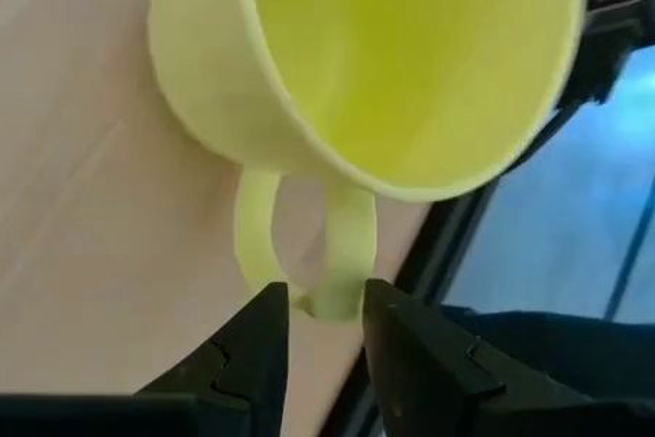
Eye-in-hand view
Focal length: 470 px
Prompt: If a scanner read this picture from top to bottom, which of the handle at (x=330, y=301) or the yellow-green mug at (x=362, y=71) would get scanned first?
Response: The yellow-green mug

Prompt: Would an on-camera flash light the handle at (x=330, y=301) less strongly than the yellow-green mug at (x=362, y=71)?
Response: No

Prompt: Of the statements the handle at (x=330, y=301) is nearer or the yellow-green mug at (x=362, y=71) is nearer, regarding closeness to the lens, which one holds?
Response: The handle is nearer

